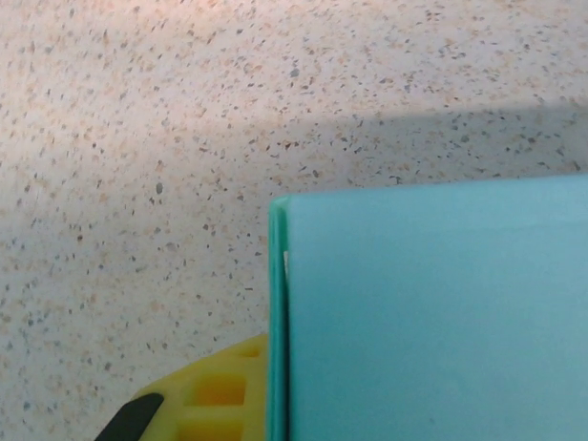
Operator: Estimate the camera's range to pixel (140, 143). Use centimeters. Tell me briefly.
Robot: 17.6 cm or so.
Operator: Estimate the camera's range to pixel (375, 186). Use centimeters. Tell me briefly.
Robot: 16.4 cm or so.
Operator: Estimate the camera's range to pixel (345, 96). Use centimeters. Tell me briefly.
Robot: 17.7 cm or so.
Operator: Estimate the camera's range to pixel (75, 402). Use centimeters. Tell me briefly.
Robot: 14.6 cm or so.
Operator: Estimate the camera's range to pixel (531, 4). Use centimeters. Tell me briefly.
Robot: 18.5 cm or so.
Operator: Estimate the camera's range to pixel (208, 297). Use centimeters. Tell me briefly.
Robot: 15.4 cm or so.
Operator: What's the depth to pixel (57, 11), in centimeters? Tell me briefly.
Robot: Estimated at 20.1 cm.
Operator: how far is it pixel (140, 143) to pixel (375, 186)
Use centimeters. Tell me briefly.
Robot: Around 11.2 cm.
